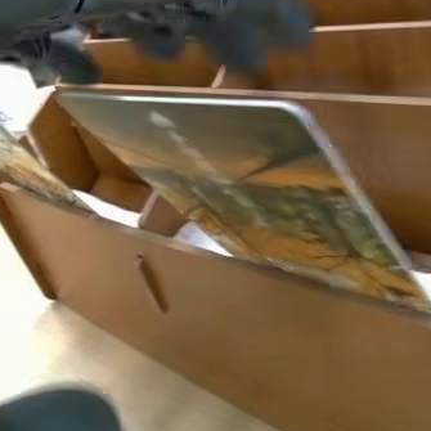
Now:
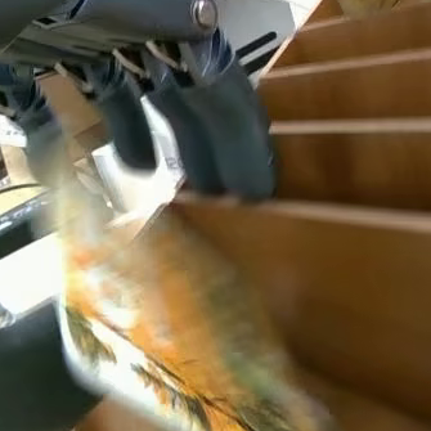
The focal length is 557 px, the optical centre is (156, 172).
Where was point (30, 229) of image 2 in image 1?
out of view
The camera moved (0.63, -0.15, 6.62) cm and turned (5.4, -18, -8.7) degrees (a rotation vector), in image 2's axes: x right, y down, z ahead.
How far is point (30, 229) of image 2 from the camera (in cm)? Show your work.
Match in image 1: out of view, so can't triangulate
Depth by eye ≈ 44.3 cm
